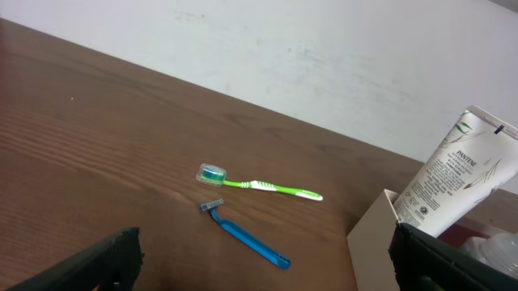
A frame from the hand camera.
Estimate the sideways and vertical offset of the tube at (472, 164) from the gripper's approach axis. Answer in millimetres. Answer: right: 186 mm and down: 43 mm
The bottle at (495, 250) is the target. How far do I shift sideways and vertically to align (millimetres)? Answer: right: 219 mm and down: 123 mm
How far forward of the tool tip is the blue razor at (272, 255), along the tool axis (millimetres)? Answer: around 129 mm
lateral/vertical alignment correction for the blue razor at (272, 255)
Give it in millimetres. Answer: right: 12 mm and down: 156 mm
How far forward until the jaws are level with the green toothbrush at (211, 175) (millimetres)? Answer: around 218 mm
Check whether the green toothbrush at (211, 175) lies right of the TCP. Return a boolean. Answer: false
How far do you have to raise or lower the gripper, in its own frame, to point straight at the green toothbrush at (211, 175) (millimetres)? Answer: down: 111 mm
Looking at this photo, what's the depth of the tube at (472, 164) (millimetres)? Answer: around 229 mm
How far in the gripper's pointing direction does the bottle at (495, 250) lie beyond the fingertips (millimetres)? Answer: around 105 mm
